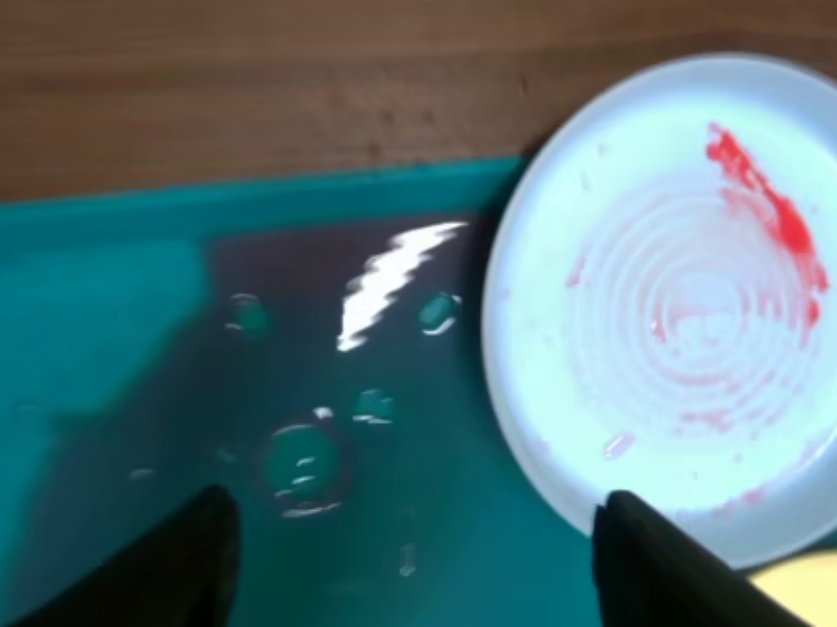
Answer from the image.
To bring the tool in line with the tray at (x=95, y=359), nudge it left.
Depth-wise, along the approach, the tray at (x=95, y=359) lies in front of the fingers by 12 cm.
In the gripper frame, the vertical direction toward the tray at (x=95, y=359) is down.
